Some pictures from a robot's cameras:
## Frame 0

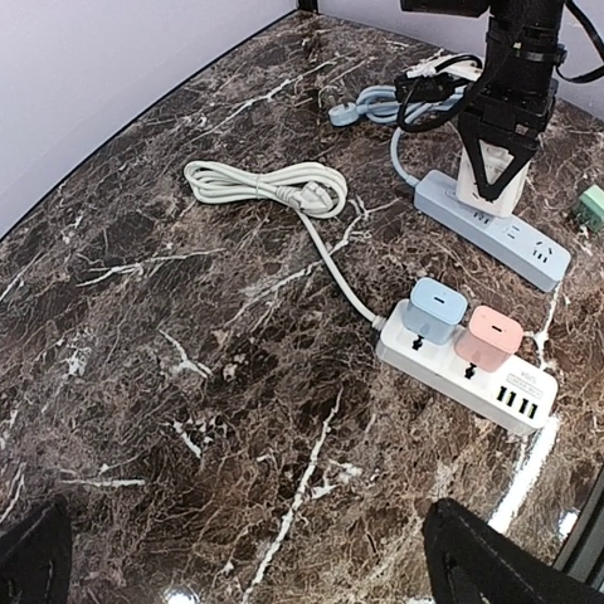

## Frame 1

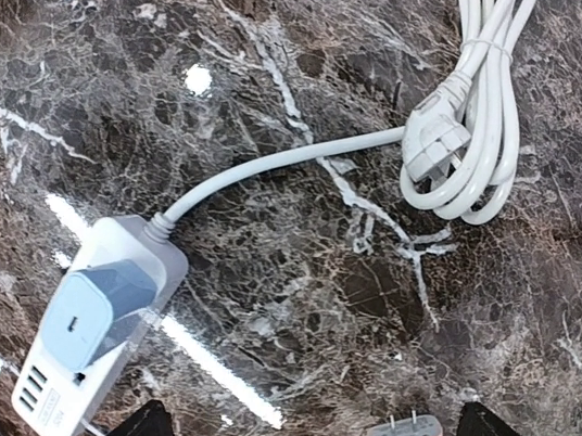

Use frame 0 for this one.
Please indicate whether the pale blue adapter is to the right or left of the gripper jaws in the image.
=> Right
